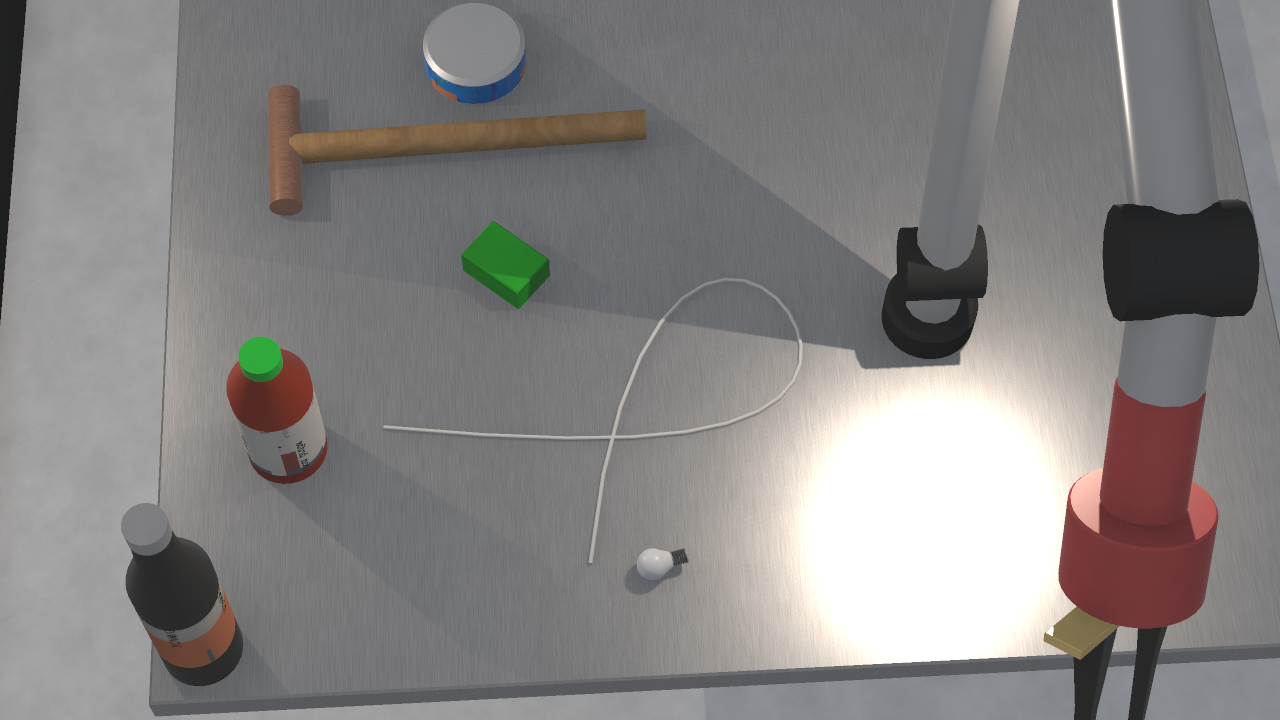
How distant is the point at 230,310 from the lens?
180.2 centimetres

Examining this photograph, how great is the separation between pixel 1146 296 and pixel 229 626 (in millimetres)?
798

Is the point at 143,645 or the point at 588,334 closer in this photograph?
the point at 588,334

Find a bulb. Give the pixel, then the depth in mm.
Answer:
(659,562), 1683 mm

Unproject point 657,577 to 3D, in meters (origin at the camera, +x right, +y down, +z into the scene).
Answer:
(0.013, 0.162, 1.687)

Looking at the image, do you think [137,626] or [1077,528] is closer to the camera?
[1077,528]

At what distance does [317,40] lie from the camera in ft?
6.31

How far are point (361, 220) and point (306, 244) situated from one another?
1.92 inches

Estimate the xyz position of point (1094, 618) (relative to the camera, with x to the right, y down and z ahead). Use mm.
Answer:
(233, 133, 1164)

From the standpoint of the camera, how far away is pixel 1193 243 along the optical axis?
41.63 inches

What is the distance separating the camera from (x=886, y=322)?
70.14 inches

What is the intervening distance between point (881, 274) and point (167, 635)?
2.083ft

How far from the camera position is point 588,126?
1856 mm

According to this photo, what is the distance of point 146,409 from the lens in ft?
8.24

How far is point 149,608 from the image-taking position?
1532mm

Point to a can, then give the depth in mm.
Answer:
(474, 53), 1875 mm

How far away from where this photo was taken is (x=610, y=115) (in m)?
1.86

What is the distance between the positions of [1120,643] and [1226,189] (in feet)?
1.36

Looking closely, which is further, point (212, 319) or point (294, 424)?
point (212, 319)
